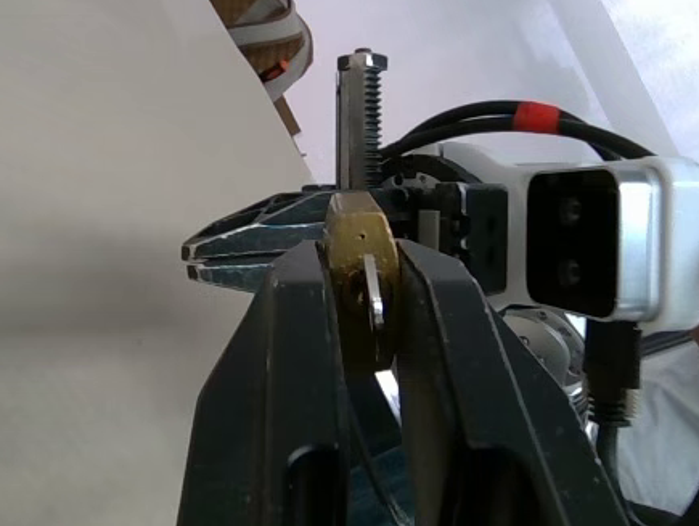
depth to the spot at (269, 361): 6.8cm
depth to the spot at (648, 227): 16.7cm
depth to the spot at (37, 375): 25.7cm
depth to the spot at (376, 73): 20.1cm
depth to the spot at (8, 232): 27.4cm
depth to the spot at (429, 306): 7.9cm
